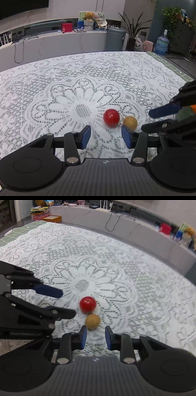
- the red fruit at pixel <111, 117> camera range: 18.8 cm
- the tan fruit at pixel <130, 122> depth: 18.4 cm
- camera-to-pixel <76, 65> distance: 35.7 cm
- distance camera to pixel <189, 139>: 7.4 cm
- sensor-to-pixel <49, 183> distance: 3.7 cm
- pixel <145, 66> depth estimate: 41.3 cm
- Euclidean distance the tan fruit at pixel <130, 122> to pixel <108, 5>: 186.5 cm
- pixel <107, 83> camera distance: 29.5 cm
